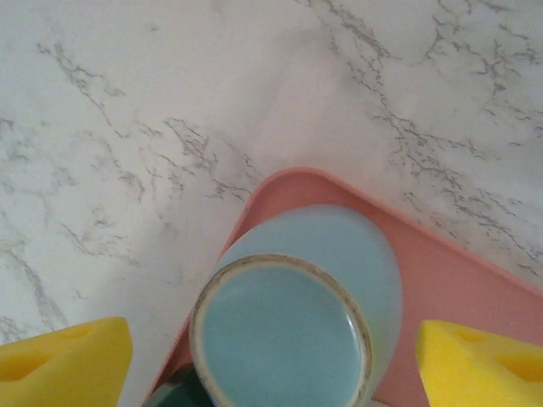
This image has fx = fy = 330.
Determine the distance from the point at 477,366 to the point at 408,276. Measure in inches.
approximately 4.8 inches
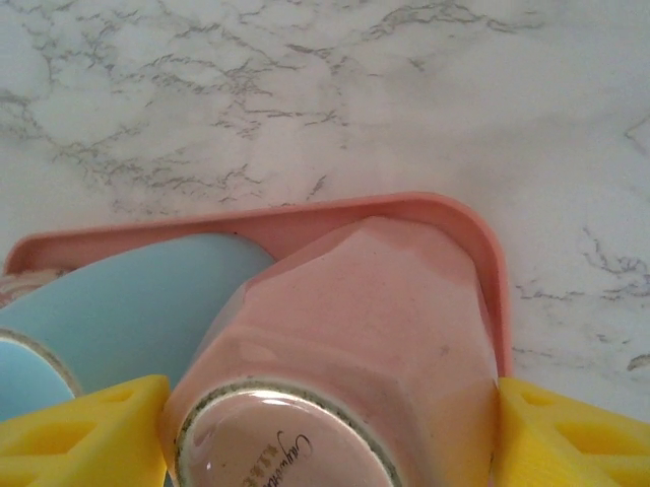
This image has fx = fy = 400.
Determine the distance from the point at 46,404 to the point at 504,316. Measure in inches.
approximately 6.0 inches
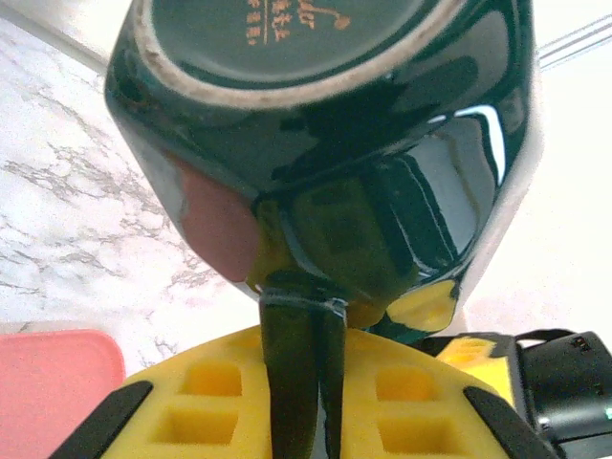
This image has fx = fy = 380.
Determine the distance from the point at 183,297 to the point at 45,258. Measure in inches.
approximately 6.5 inches
